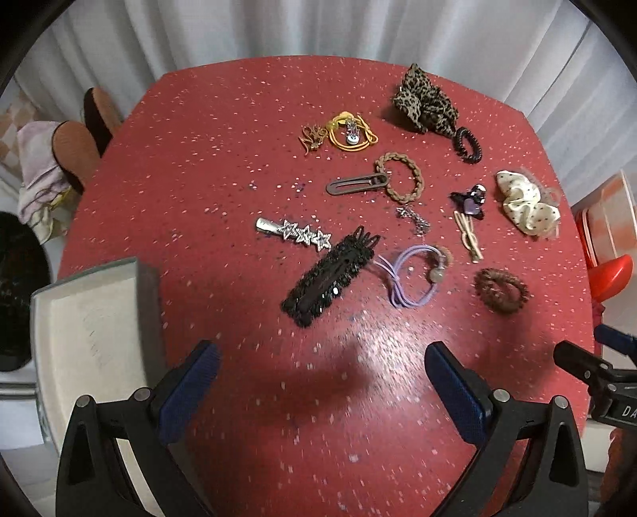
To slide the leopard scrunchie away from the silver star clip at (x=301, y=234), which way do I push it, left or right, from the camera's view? right
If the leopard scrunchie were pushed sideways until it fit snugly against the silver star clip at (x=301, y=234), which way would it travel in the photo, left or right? left
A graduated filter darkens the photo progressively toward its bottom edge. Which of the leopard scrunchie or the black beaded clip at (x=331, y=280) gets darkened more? the black beaded clip
